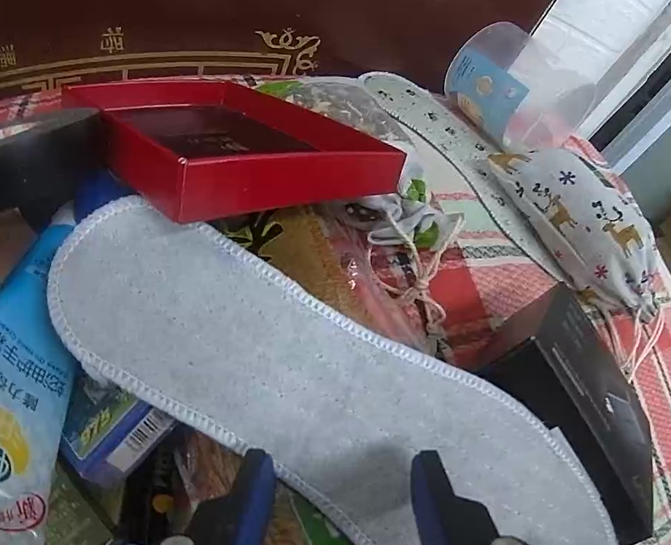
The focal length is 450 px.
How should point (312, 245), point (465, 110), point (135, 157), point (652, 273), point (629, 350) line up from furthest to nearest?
point (465, 110), point (629, 350), point (652, 273), point (312, 245), point (135, 157)

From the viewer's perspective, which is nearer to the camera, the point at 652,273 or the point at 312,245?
the point at 312,245

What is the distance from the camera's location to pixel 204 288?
13.0cm

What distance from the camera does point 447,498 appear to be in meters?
0.089

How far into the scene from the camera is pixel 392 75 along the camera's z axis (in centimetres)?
33.0

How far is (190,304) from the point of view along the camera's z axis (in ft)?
0.416

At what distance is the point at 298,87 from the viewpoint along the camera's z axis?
0.230m

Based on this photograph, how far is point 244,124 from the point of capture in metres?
0.204

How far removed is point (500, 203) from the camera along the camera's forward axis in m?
0.284

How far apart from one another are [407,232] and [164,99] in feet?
0.477

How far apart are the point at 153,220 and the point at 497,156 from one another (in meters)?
0.227

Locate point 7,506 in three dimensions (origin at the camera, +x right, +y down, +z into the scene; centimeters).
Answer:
(-8.4, 5.4, 7.8)

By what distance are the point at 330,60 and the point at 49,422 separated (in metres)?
0.296

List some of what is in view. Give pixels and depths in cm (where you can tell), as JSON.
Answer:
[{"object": "black charger box", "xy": [584, 376], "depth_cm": 15.3}, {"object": "open red cardboard box lid", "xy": [257, 156], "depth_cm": 12.5}, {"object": "clear plastic cup", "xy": [517, 84]}]

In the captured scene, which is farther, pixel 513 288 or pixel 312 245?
pixel 513 288

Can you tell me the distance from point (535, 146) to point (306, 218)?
0.202 m

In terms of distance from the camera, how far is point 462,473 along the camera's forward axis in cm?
12.3

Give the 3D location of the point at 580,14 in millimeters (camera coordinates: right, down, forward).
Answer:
(244, -278, 352)
